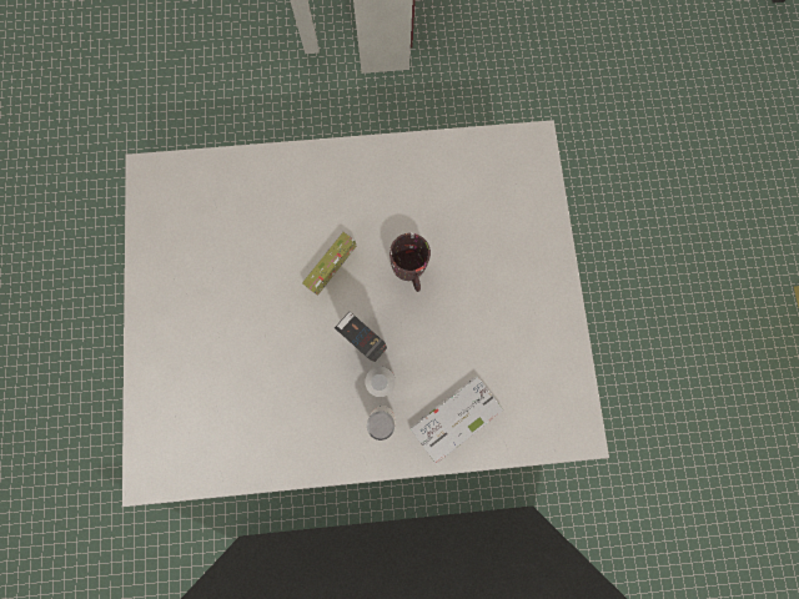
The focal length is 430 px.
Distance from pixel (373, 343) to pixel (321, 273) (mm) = 258
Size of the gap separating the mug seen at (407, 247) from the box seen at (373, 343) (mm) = 132
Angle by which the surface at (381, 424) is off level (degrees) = 0
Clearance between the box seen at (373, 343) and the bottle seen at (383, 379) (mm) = 13
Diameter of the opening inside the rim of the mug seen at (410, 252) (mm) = 76
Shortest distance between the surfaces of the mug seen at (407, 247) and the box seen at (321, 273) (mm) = 86
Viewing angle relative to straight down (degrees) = 9
